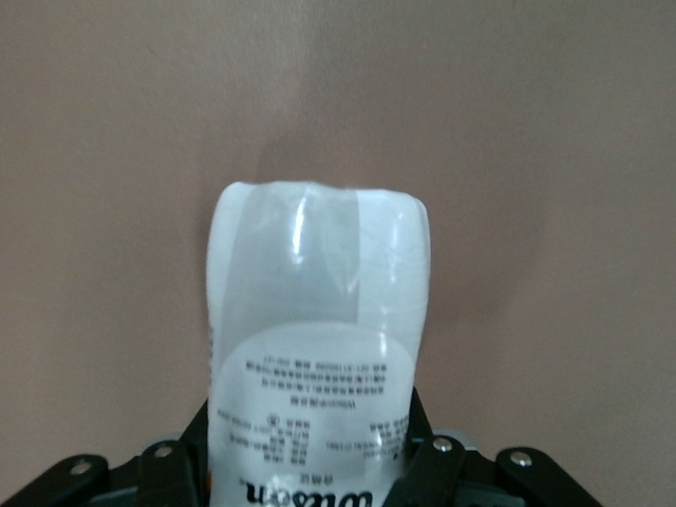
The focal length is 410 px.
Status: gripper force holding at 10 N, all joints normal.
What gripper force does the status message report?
10 N
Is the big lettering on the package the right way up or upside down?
The big lettering is upside down in this view.
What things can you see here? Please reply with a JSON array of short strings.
["white plastic-wrapped package with printed text", "black gripper fingers with screws", "plain tan surface"]
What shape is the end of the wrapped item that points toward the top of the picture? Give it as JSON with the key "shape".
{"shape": "blunt with rounded corners"}
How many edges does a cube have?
A cube has twelve edges.
Can you tell how far the spot at (342, 480) is from the camera in cm? Leave out the unit.
10.8
